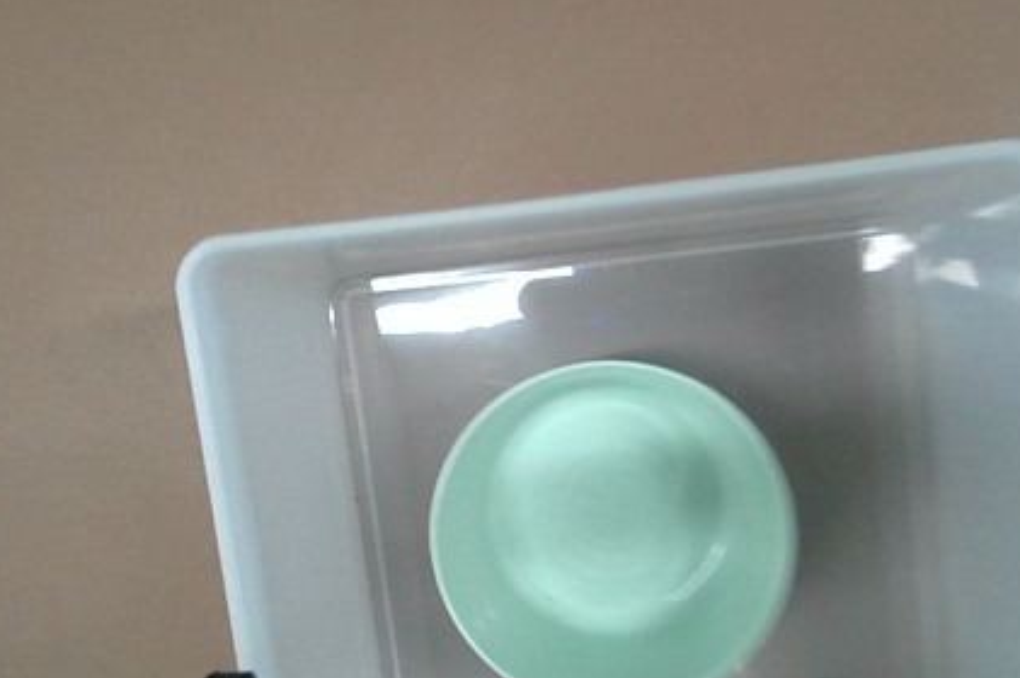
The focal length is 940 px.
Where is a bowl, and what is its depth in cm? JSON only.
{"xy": [609, 531], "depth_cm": 35.7}
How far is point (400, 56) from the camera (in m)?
0.34
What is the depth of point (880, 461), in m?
0.35
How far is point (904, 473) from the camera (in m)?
0.35
